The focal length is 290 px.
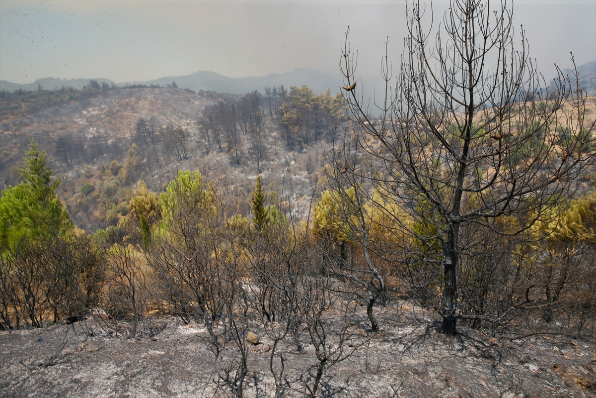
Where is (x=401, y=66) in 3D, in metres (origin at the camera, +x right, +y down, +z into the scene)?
(1.25, -1.60, 3.54)

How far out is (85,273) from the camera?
7.27 m

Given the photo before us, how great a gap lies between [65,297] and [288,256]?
5755mm

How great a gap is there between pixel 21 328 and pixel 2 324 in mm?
535

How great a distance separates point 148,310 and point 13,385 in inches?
170

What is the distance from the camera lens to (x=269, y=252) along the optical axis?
522cm

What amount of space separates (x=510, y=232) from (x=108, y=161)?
9210 cm

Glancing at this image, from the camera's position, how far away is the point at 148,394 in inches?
127

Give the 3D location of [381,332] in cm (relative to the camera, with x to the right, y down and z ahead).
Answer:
(144, 229, 505)

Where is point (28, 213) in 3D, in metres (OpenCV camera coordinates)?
(-14.53, 0.79, 15.80)

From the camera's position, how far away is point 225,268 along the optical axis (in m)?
5.07

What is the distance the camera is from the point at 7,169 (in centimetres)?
6938

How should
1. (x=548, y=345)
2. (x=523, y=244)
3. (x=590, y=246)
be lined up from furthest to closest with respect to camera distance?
1. (x=590, y=246)
2. (x=523, y=244)
3. (x=548, y=345)

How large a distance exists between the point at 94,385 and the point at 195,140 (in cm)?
7900

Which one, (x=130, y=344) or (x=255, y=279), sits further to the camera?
(x=255, y=279)

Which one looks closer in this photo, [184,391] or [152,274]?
[184,391]

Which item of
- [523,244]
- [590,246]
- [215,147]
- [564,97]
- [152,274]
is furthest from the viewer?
[215,147]

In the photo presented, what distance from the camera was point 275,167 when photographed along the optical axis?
58750mm

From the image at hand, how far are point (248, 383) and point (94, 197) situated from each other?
6906 cm

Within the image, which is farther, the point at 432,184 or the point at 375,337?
the point at 375,337

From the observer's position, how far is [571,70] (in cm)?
291

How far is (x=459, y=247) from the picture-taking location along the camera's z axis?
385 cm

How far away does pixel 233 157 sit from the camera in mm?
62625
